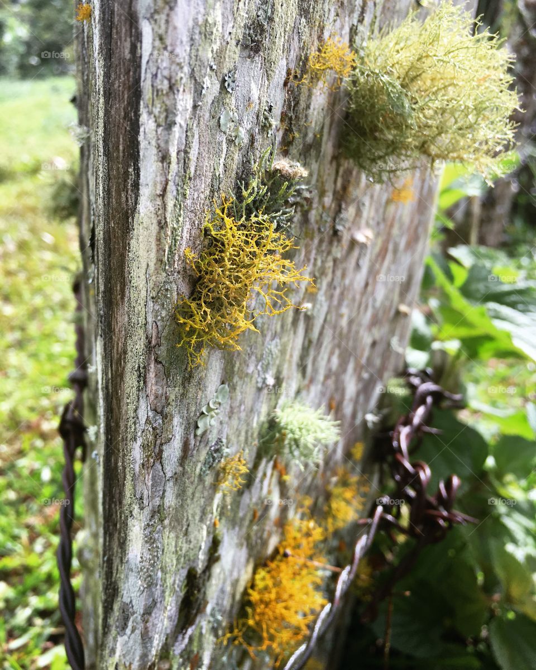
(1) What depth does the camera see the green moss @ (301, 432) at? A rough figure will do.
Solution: approx. 197 mm
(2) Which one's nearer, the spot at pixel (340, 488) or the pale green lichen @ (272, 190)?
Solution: the pale green lichen @ (272, 190)
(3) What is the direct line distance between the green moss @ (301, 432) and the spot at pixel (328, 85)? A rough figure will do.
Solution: approx. 104 mm
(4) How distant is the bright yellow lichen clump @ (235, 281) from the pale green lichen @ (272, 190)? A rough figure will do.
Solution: approx. 28 mm
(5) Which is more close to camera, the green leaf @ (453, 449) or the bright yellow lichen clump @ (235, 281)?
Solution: the bright yellow lichen clump
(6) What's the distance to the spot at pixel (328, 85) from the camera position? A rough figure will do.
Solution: approx. 181 mm
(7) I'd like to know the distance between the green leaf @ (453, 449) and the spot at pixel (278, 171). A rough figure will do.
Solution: approx. 193 mm
